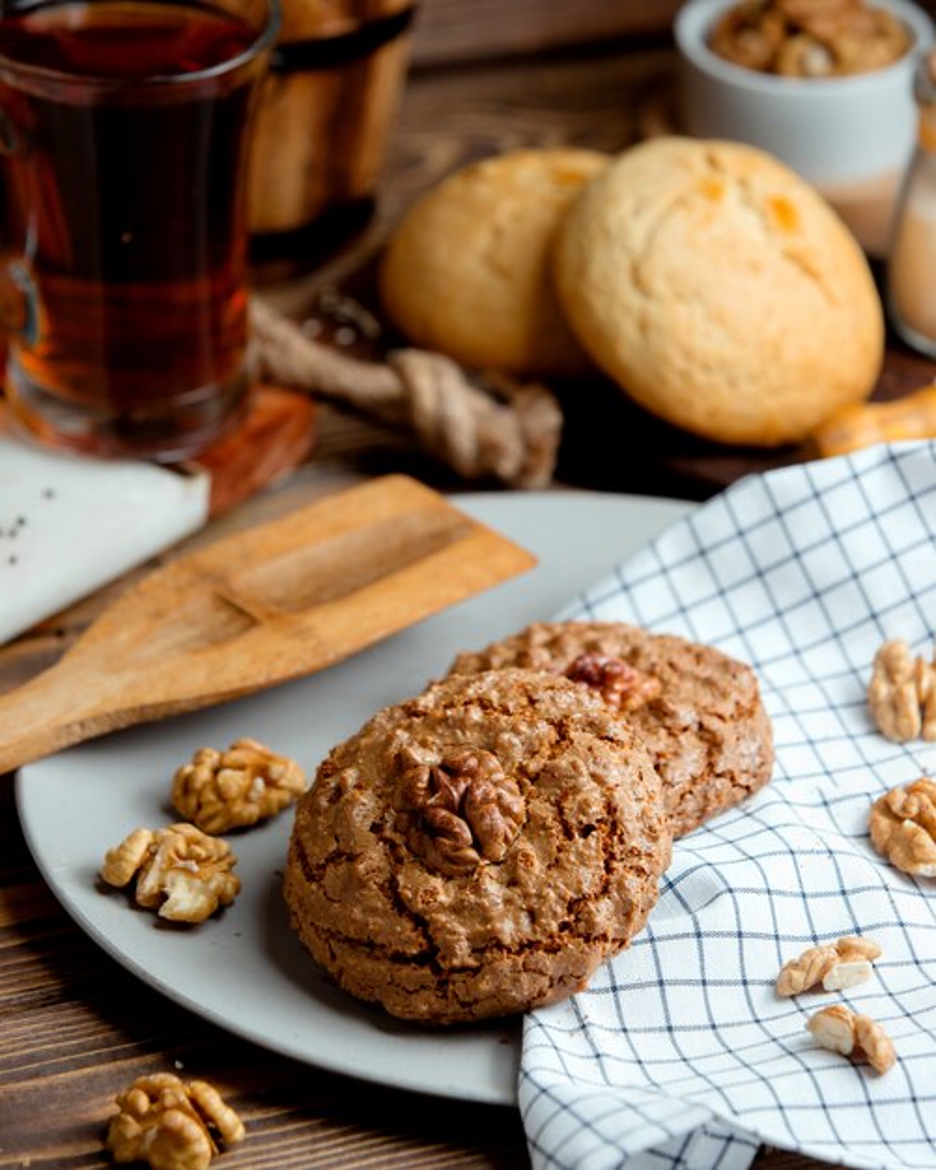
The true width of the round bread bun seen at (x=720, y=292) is 10.0 centimeters.
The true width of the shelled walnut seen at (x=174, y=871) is 2.1 centimeters.
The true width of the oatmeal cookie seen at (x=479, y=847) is 8.3 centimeters.
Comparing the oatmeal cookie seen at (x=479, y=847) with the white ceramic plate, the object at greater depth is the white ceramic plate.
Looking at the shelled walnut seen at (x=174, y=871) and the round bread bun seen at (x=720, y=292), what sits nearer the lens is the shelled walnut.
